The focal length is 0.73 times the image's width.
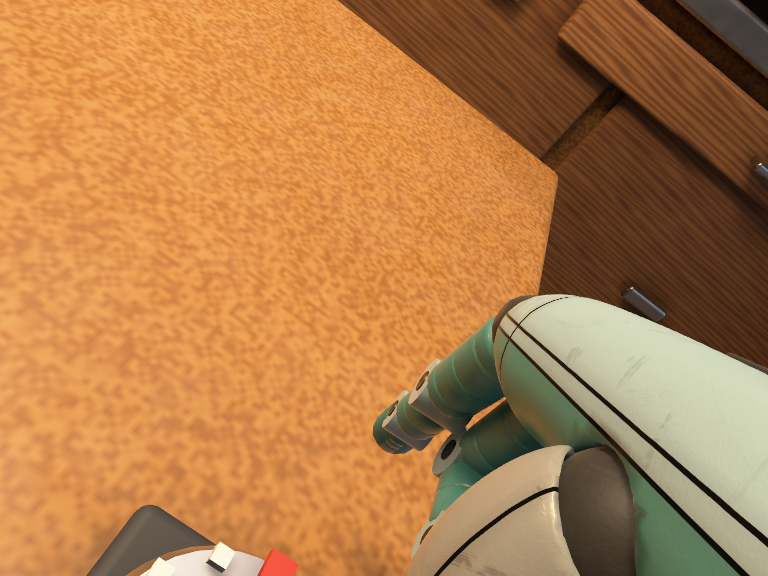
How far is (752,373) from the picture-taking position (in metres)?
0.08

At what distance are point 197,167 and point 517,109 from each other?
1.01 meters

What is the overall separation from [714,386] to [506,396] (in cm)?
5.1

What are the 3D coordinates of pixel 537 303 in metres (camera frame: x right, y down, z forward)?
(0.036, 0.004, 0.132)

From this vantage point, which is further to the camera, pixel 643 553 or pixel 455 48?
pixel 455 48

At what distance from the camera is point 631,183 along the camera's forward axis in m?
1.26

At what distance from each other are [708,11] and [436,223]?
2.859ft

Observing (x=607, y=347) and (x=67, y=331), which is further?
(x=67, y=331)

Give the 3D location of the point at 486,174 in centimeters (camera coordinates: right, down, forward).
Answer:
(11.4, -12.6, 63.0)

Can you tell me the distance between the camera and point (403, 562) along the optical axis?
28.9 centimetres

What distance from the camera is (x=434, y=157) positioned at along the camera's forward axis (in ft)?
1.93

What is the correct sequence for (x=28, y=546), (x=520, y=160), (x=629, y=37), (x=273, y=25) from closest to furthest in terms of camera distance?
(x=28, y=546)
(x=273, y=25)
(x=520, y=160)
(x=629, y=37)

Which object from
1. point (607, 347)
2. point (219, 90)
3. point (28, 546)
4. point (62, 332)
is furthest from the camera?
point (219, 90)

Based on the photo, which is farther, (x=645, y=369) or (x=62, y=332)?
(x=62, y=332)

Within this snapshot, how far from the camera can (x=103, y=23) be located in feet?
1.41

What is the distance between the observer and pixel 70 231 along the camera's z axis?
0.30 m

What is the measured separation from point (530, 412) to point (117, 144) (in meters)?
0.34

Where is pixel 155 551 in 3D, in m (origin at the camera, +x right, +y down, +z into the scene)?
(-0.082, 0.094, 0.202)

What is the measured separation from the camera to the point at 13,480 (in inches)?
8.75

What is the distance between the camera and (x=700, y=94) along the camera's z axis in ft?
3.59

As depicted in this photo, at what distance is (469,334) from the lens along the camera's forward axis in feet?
1.43

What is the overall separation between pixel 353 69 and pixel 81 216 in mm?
384

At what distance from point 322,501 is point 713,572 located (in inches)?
9.72
